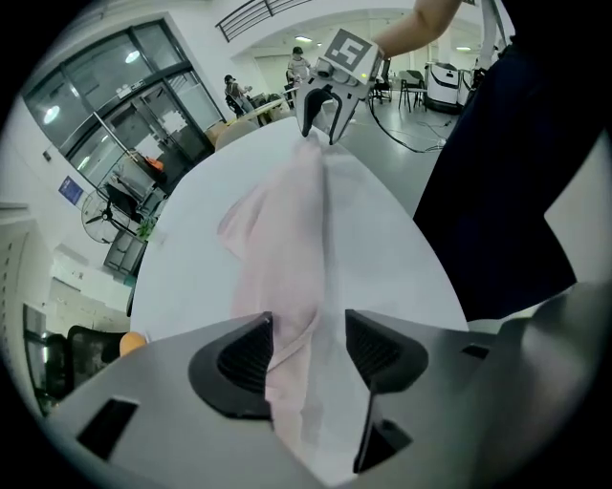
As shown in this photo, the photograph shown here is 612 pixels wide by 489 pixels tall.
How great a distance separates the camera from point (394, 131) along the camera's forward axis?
1563 millimetres

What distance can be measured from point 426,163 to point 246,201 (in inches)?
73.58

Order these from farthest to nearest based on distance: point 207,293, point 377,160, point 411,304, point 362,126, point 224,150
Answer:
point 362,126 → point 377,160 → point 224,150 → point 207,293 → point 411,304

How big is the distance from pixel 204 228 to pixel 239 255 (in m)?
0.14

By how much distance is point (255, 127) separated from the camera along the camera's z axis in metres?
0.64

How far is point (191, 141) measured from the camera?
2.43 metres

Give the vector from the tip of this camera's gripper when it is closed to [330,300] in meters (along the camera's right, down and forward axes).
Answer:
(0.017, 0.006, 0.033)

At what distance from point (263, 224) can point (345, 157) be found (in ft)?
0.67

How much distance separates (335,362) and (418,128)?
287.4cm

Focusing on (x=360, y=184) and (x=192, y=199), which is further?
(x=192, y=199)

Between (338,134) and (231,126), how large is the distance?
81.0 cm

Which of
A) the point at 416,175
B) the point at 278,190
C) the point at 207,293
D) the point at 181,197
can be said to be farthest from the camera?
the point at 416,175

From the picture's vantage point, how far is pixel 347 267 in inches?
6.07

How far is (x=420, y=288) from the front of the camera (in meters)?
0.12

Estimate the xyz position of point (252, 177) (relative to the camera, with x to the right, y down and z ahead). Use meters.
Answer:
(-0.123, -0.153, 0.304)

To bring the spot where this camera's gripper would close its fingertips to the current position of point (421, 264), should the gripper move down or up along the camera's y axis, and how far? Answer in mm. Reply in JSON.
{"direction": "up", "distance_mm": 31}

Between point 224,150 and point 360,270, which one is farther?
point 224,150

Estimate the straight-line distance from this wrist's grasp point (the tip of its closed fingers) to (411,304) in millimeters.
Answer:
96

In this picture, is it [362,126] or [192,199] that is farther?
[362,126]

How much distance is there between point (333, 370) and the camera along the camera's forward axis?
109 mm

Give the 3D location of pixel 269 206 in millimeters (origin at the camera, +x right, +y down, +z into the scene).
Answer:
(-59, -59, 222)

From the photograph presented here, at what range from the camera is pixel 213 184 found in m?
0.36

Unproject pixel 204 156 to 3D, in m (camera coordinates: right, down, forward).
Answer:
(-2.552, -2.188, 2.828)

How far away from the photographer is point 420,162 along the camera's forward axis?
3.957ft

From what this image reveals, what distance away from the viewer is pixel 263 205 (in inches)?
9.10

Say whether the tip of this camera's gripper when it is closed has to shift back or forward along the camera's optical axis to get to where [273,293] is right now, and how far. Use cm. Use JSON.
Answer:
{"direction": "forward", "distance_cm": 4.6}

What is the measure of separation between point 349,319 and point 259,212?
202mm
